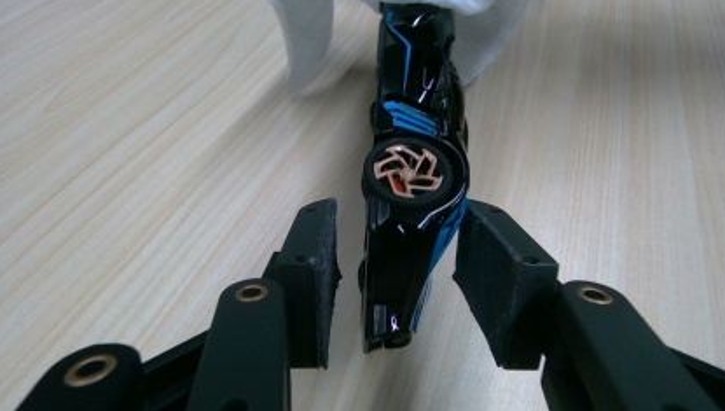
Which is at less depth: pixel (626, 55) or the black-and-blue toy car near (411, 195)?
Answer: black-and-blue toy car near (411, 195)
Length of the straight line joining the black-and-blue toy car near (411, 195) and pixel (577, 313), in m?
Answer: 0.037
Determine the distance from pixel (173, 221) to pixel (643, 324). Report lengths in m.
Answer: 0.160
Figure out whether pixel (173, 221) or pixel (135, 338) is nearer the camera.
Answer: pixel (135, 338)
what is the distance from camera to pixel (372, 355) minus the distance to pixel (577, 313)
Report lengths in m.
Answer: 0.066
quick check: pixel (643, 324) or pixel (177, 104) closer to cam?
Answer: pixel (643, 324)
